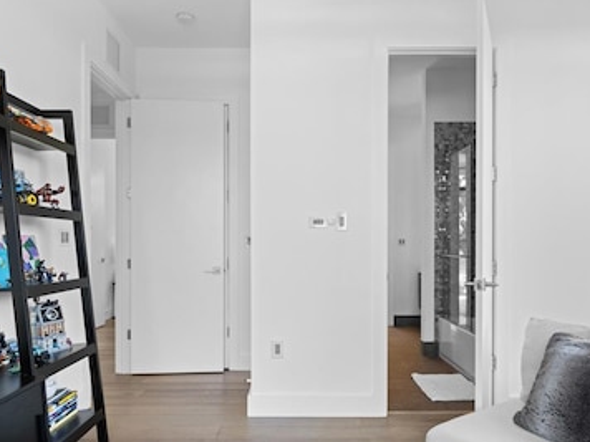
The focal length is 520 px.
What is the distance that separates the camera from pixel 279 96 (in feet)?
10.7

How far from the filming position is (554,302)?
10.5 feet

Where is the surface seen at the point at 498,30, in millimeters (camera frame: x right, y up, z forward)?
(1281, 1198, 3269)

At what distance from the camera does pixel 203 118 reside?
4.32m

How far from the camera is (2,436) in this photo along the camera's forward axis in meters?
1.75

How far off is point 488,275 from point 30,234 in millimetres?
2314

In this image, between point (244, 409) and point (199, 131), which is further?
point (199, 131)

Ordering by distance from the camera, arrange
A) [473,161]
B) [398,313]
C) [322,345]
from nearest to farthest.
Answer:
[322,345] < [473,161] < [398,313]

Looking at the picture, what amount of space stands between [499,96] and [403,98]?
11.0 feet

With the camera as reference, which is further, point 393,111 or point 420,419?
point 393,111

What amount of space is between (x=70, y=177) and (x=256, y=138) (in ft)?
3.62

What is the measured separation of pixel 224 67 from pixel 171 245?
1.58 metres

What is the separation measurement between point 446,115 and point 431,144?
1.06ft

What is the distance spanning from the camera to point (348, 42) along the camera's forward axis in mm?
3266

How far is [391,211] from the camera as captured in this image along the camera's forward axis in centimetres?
670

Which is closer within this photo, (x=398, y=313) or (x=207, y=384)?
(x=207, y=384)

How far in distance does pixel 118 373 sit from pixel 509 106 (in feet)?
11.7

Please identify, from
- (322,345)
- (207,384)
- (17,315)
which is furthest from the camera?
(207,384)

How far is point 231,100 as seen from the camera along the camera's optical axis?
4409 mm

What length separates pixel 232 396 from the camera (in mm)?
3556

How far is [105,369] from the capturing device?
171 inches

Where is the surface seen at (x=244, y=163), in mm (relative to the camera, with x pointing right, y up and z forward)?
(-426, 484, 4384)

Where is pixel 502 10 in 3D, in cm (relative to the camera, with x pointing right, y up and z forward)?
(131, 132, 328)
